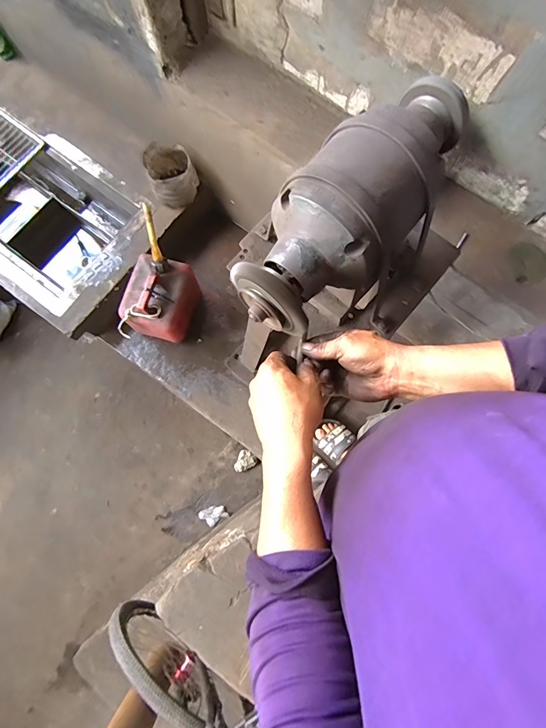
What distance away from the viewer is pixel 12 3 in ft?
4.016

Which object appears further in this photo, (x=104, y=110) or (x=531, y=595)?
(x=104, y=110)

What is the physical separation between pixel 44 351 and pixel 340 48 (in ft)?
6.864

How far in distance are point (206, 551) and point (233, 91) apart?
4.848ft

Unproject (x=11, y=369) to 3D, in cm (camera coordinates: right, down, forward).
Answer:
(-158.4, 3.6, 227.1)

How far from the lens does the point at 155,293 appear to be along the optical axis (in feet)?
3.960

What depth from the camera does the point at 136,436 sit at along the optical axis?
6.919 ft

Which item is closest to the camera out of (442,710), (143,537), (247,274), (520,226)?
(442,710)

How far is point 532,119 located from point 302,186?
2.038 feet

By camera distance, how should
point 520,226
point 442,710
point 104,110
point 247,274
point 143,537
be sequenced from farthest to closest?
point 143,537
point 104,110
point 520,226
point 247,274
point 442,710

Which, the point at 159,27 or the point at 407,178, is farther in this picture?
the point at 159,27

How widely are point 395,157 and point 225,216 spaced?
1158mm

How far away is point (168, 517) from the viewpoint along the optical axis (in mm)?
2006

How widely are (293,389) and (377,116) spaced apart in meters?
0.346

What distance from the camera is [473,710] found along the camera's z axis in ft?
0.492

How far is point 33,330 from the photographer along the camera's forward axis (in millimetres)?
2329

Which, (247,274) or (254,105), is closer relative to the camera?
(247,274)

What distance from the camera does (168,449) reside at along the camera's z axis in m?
2.105

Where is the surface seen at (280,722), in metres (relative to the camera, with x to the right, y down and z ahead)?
(0.005, 0.246, 0.257)

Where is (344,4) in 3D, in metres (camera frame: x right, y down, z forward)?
(0.150, -0.749, 0.780)

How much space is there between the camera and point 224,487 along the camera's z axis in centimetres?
203.3

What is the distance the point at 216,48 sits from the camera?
1.039 m

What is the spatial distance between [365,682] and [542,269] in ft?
3.318
